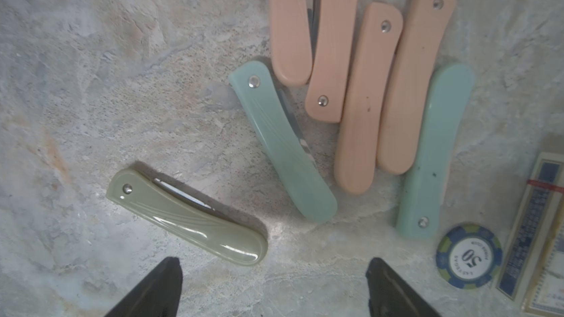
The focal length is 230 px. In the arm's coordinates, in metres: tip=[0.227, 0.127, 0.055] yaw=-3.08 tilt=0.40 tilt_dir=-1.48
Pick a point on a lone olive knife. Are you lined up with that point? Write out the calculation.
Lone olive knife: pixel (187, 217)
Going straight down, the gripper lands at: (274, 216)
Gap right in the picture ≈ -0.053 m
Gap up in the picture ≈ 0.001 m
Picture right, in the arm's axes = (cos(yaw), sin(yaw)) = (cos(-3.08), sin(-3.08)) = (-0.998, -0.062)
Picture up, in the arm's axes = (-sin(yaw), cos(yaw)) = (0.062, -0.998)
Move = gap right * picture right + gap up * picture up = -0.053 * (-0.998, -0.062) + 0.001 * (0.062, -0.998) = (0.053, 0.002) m
Target = tip + move = (0.227, 0.127) + (0.053, 0.002) = (0.280, 0.129) m
Distance to move = sqrt(0.053^2 + 0.002^2) = 0.053 m
Lined up (within 0.02 m)? 0.053 >= 0.02, so no
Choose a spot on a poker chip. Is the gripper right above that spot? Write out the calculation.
Poker chip: pixel (469, 256)
Going straight down, the gripper lands at: (274, 216)
Gap right in the picture ≈ 0.124 m
Gap up in the picture ≈ -0.022 m
Picture right, in the arm's axes = (cos(yaw), sin(yaw)) = (cos(-3.08), sin(-3.08)) = (-0.998, -0.062)
Picture up, in the arm's axes = (-sin(yaw), cos(yaw)) = (0.062, -0.998)
Move = gap right * picture right + gap up * picture up = 0.124 * (-0.998, -0.062) + (-0.022) * (0.062, -0.998) = (-0.125, 0.014) m
Target = tip + move = (0.227, 0.127) + (-0.125, 0.014) = (0.102, 0.141) m
Distance to move = sqrt((-0.125)^2 + 0.014^2) = 0.126 m
Lined up (within 0.02 m)? 0.126 >= 0.02, so no
